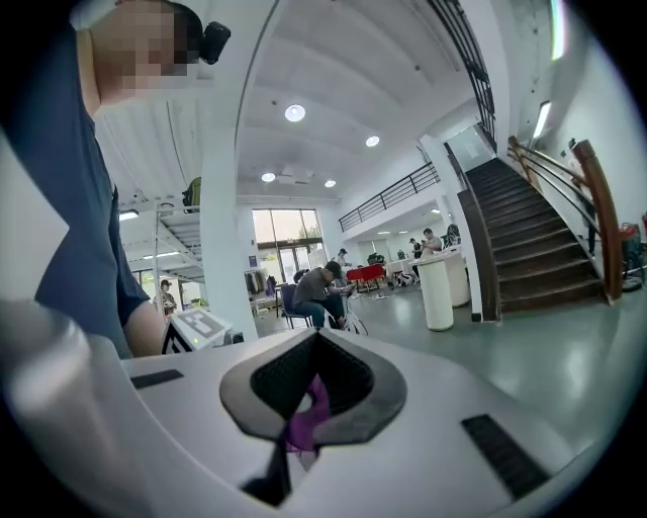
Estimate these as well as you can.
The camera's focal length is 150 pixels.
<question>Not the pixel distance, the real one: how far is the surface at (296, 305) from the surface at (262, 122) in metres? Just the number.</question>
<answer>5.19</answer>
<question>For this image, determine the depth of the surface at (238, 123). Give it in metres. Just the number.</question>
<answer>1.21</answer>
<question>Which sits in front relative to the camera, the surface at (314, 155) or the surface at (296, 305)?</question>
<answer>surface at (296, 305)</answer>
<question>Please report the distance between the lens and the surface at (262, 122). Give it in metres. Just the number.</question>
<answer>3.61</answer>
